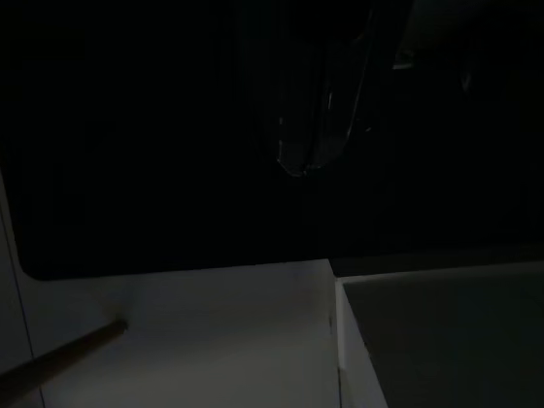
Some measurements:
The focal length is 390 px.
### Depth-wise, which is further back, the point at (209, 312) or the point at (287, 104)?
The point at (209, 312).

### depth of the point at (200, 385)
~731 mm.

### How far into the scene is the point at (151, 334), counting from the camera?
~712 mm.

### How far would I have to move to get from the point at (398, 276) to the point at (444, 366) in a straight line?
~226 mm.

